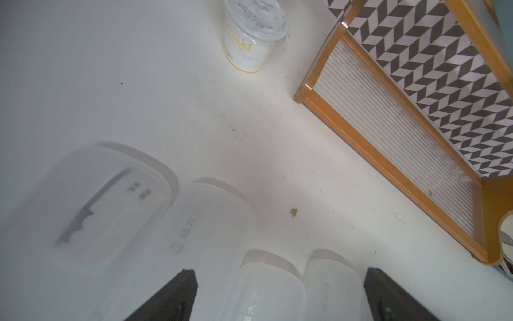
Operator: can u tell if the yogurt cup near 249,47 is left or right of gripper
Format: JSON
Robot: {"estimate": "left"}
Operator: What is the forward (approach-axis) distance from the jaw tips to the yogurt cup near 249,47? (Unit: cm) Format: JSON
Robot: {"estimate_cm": 16.9}
